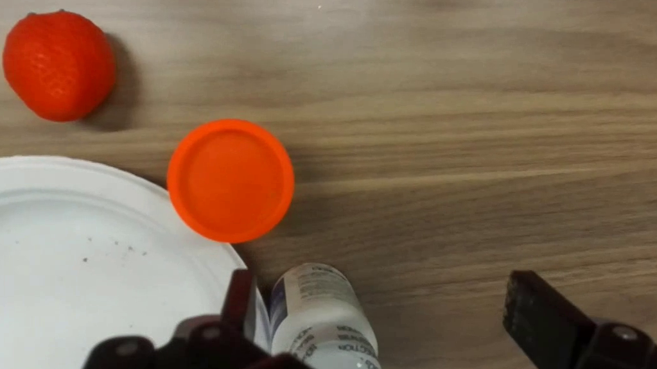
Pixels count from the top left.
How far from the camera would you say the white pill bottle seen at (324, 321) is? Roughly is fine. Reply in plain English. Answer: I'd say 19cm.
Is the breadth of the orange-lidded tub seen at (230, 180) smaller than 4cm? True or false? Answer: false
